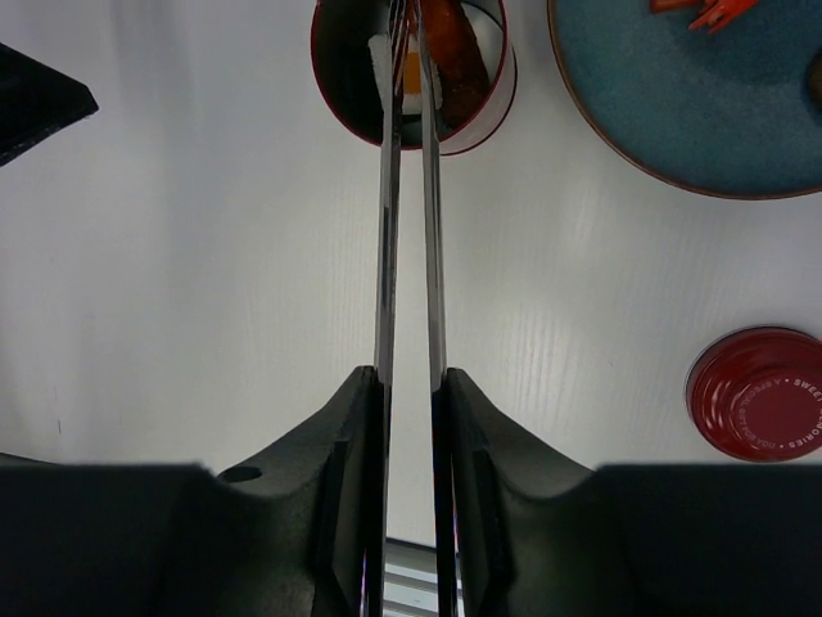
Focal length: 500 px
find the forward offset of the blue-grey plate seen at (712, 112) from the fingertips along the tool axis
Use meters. 0.167m more.
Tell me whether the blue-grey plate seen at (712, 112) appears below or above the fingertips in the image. In the image, the blue-grey plate seen at (712, 112) is above the fingertips.
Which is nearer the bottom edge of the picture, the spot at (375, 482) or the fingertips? The spot at (375, 482) is closer to the bottom edge than the fingertips.
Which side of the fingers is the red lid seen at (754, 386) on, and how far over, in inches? 7.6in right, roughly.
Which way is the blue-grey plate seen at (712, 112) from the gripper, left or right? Should be right.
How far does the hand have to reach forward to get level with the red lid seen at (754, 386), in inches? Approximately 2.7in.
